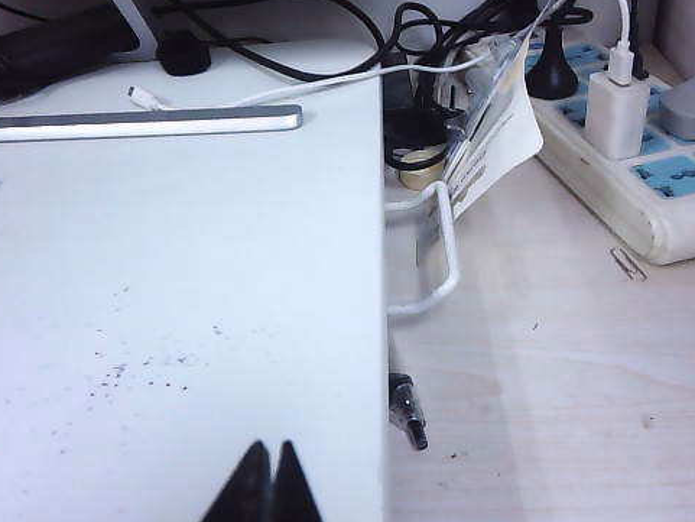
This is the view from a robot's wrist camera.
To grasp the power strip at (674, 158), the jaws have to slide right.
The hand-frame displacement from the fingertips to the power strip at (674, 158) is 19.3 cm to the right, 9.2 cm down and 26.8 cm forward.
